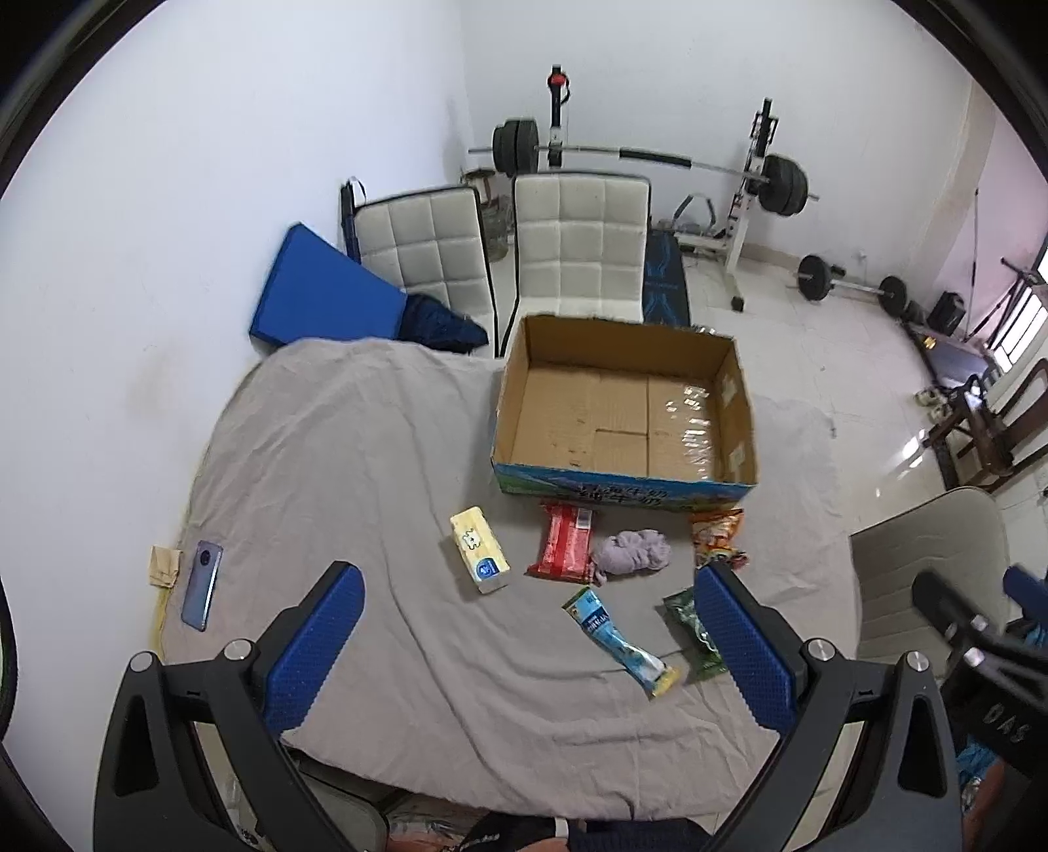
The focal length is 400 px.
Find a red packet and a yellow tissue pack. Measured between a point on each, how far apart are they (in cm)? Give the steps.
Red packet: pixel (566, 542), depth ≈ 47.8 cm
Yellow tissue pack: pixel (479, 549), depth ≈ 43.8 cm
Difference in the image plane ≈ 10.0 cm
Depth difference = 47.8 - 43.8 = 4.0 cm
Total distance = sqrt(difference in the image plane^2 + depth difference^2) = sqrt(10.0^2 + 4.0^2) = 10.8 cm
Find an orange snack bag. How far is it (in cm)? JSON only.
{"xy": [717, 537], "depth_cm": 47.5}
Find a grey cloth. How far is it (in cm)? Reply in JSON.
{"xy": [341, 472], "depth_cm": 55.7}
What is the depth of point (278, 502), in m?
0.525
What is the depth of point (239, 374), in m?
0.655
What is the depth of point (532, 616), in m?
0.450
